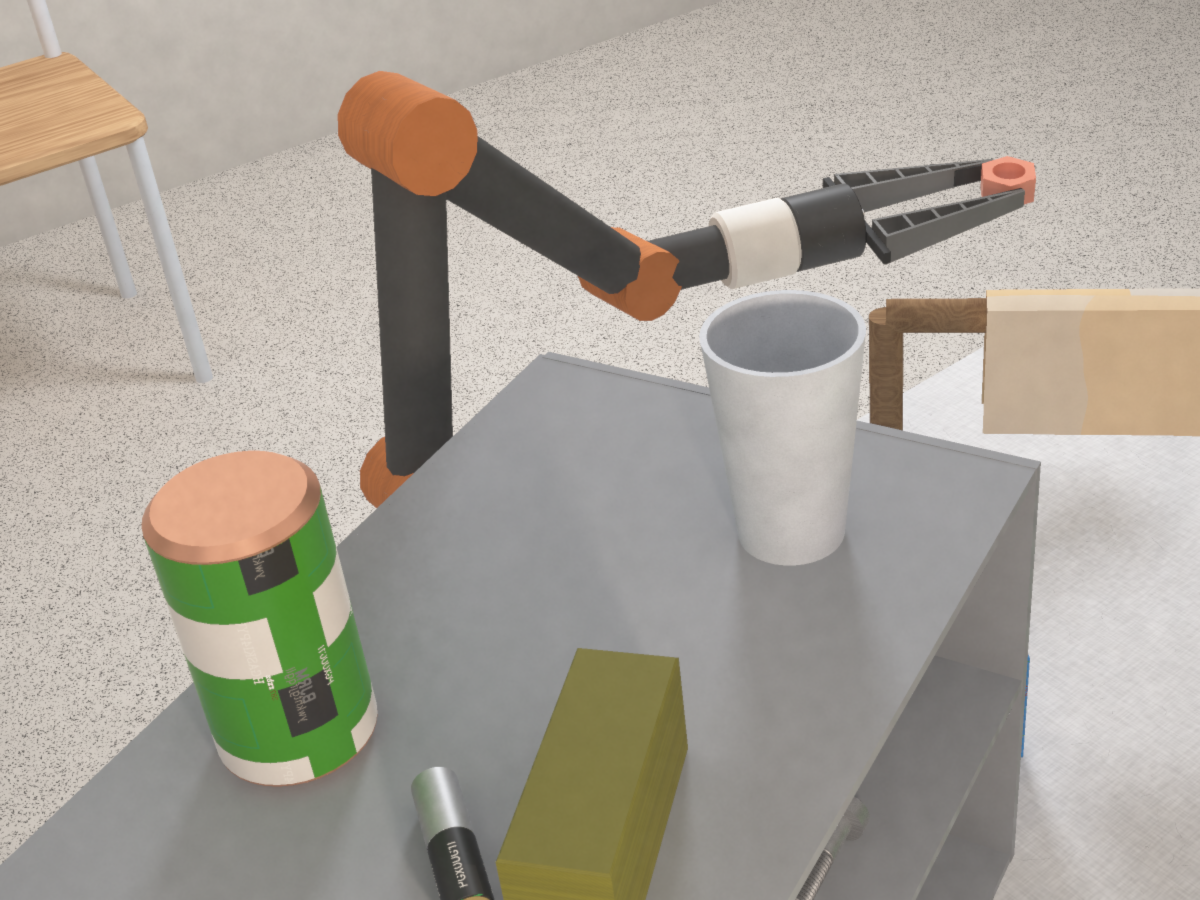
<question>Nearer to camera: the can at x=263, y=615, or the spot at pixel x=847, y=256?</question>
<answer>the can at x=263, y=615</answer>
<question>distance from camera to the nut at x=1008, y=177? Roughly is fine. Write numbers in words.</question>
<answer>one thousand two hundred sixteen millimetres</answer>
<question>Is distance camera to the cup at x=786, y=417 smaller than 1000 millimetres? Yes or no?</question>
<answer>yes</answer>
<question>Looking at this photo, is the battery at x=449, y=836 farther from the camera than the spot at pixel x=453, y=91? Yes or no?</question>
<answer>no</answer>
<question>What depth does the camera see the spot at pixel x=21, y=247 at? Roughly is fine. Write numbers in words.</question>
<answer>three thousand one hundred eleven millimetres</answer>
<question>Which is farther away in this picture, the spot at pixel x=722, y=79 or the spot at pixel x=560, y=778?</question>
<answer>the spot at pixel x=722, y=79</answer>
<question>When you look at this picture and think about how far things are from the camera, which would you say is nearer, the spot at pixel x=649, y=723 or the spot at pixel x=923, y=855?</question>
<answer>the spot at pixel x=649, y=723</answer>
<question>How long would a straight line from the nut at x=1008, y=177 to the cup at x=786, y=417 be? Roughly is fine. Write numbers in words.</question>
<answer>six hundred forty-six millimetres</answer>
